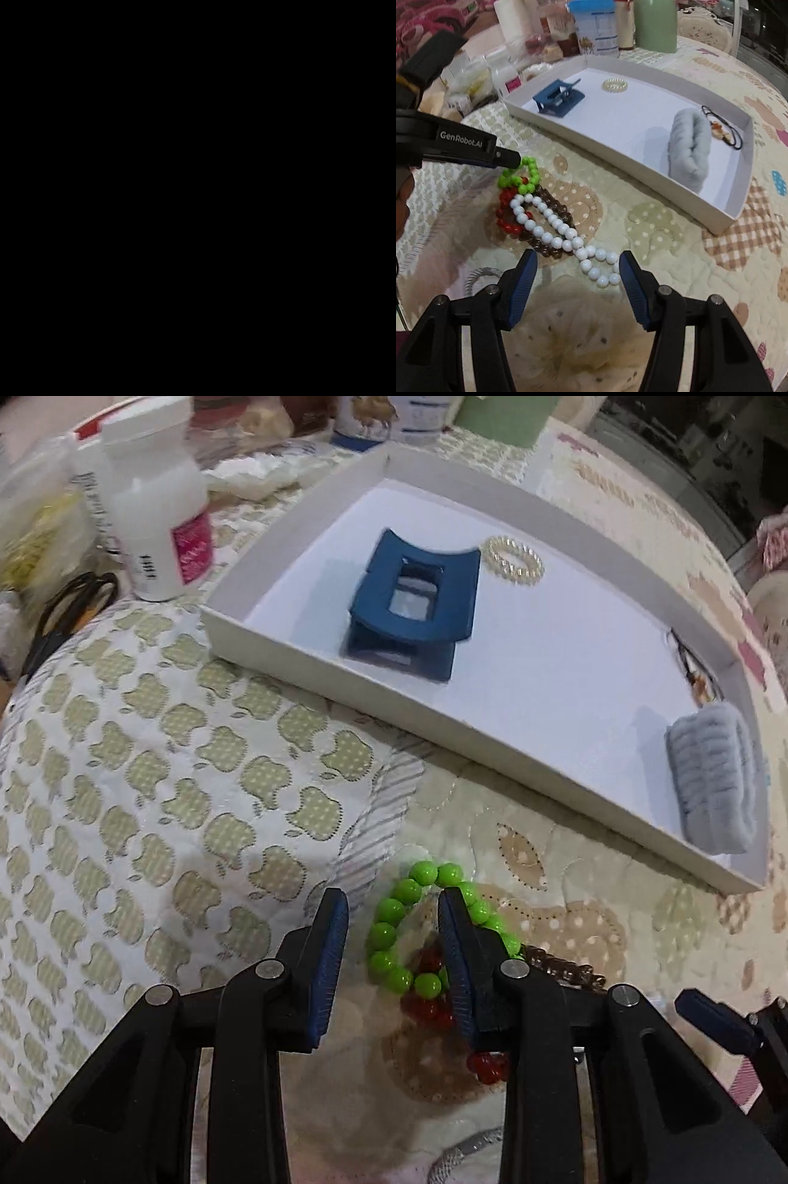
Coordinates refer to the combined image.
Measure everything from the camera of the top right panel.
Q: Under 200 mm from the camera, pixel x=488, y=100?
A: no
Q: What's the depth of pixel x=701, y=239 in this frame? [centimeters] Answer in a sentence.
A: From the lens, pixel x=701, y=239 is about 14.3 cm away.
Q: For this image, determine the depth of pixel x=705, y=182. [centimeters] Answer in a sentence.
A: The distance between the lens and pixel x=705, y=182 is 16.9 cm.
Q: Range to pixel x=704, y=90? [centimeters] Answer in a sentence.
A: The range from the camera to pixel x=704, y=90 is 21.8 cm.
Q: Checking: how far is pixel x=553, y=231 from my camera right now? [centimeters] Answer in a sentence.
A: From the viewpoint of this photo, pixel x=553, y=231 is 16.1 cm away.
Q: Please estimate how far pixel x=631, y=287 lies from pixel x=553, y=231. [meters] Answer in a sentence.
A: Taking depth into account, pixel x=631, y=287 and pixel x=553, y=231 are 0.093 m apart.
